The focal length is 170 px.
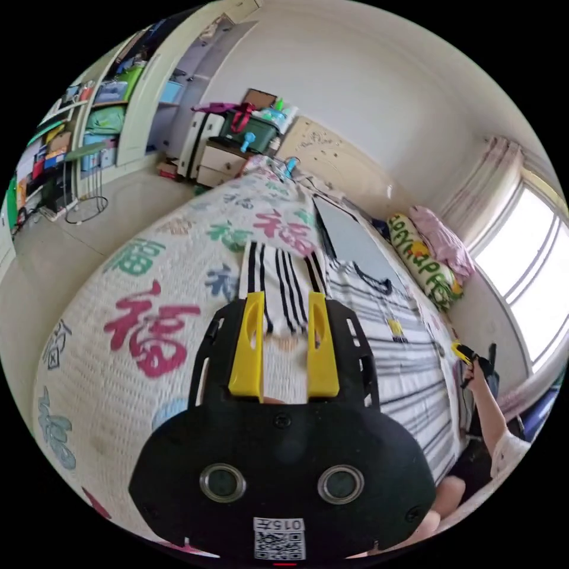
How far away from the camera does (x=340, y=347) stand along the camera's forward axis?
0.077 metres

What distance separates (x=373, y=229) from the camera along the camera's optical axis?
1532mm

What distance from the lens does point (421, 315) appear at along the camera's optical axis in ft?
2.139

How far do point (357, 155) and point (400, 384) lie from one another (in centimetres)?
225.0

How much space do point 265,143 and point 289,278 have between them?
68.87 inches

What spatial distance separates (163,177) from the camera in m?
1.315

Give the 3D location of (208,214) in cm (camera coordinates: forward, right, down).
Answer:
(40.6, -22.0, -21.2)

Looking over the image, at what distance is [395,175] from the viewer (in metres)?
1.574

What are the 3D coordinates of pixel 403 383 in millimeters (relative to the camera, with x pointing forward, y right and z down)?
(294, 273, 220)

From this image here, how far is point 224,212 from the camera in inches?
17.57

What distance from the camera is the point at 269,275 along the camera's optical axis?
0.345 metres

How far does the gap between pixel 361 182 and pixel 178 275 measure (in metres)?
2.231

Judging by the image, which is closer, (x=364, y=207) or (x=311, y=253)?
(x=311, y=253)

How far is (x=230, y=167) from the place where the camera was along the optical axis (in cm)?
120.9

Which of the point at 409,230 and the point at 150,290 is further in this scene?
the point at 409,230

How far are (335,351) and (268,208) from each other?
0.640 metres

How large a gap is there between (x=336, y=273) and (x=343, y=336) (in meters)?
0.416

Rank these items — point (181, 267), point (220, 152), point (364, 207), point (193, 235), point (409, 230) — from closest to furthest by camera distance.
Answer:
point (181, 267)
point (193, 235)
point (220, 152)
point (409, 230)
point (364, 207)

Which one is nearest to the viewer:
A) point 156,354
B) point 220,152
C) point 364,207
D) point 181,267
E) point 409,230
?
point 156,354

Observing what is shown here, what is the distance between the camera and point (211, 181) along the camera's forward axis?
1.296 m

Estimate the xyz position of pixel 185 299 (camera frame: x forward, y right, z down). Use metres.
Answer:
(0.227, -0.156, 0.015)

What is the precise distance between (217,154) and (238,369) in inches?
69.01
